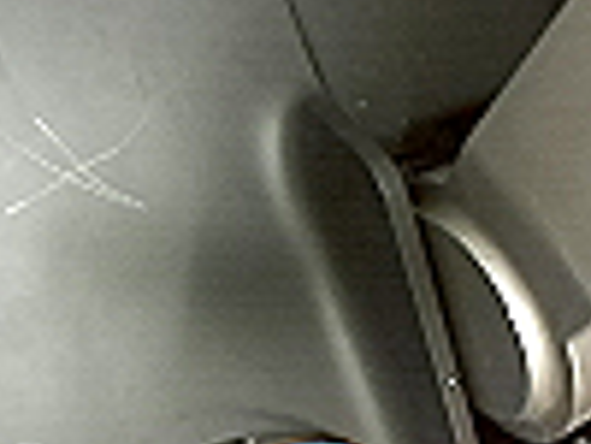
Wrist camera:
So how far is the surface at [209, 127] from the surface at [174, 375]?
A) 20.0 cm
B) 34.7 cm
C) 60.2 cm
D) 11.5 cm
D)
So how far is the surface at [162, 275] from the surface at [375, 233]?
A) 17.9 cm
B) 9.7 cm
B)
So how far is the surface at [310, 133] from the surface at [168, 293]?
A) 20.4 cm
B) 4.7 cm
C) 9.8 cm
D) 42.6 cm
C)
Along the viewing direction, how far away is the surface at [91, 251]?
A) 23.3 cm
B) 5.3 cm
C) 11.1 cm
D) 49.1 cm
A)
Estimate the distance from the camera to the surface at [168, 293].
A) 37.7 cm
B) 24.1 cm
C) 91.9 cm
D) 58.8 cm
B)
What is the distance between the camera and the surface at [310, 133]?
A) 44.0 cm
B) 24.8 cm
B)
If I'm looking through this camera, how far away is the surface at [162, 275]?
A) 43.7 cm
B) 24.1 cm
B)
